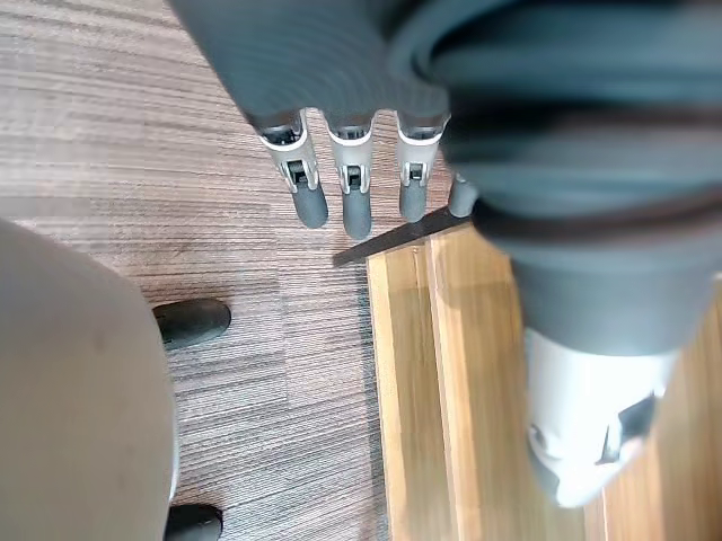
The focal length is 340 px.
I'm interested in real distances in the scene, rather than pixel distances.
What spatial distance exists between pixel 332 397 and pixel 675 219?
597mm

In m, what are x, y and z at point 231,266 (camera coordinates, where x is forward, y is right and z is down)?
(0.533, -0.217, -0.023)

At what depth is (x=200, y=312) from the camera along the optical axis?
46.9 cm

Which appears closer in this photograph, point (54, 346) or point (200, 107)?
point (54, 346)

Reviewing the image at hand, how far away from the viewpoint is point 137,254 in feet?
1.57

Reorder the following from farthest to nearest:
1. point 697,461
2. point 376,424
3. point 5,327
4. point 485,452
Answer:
point 376,424, point 485,452, point 697,461, point 5,327

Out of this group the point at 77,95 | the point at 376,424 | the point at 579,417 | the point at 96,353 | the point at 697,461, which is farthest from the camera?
the point at 376,424

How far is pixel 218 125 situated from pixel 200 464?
514mm

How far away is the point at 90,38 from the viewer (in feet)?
1.52

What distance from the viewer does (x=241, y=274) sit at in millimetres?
539

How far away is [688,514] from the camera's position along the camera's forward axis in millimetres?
261

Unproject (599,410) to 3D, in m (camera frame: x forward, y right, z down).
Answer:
(0.072, 0.049, 0.027)

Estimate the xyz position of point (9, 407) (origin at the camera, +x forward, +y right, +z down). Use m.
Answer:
(0.122, -0.131, 0.046)

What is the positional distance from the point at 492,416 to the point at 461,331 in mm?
94

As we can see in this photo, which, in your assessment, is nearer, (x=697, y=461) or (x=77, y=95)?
(x=697, y=461)

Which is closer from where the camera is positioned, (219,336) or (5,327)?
(5,327)

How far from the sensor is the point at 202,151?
1.707 feet

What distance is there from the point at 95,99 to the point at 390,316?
20.23 inches

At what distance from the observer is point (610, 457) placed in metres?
0.08

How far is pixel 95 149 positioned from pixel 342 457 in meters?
0.60

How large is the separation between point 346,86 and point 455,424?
1.221ft

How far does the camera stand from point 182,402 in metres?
0.49

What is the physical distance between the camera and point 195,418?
501 millimetres
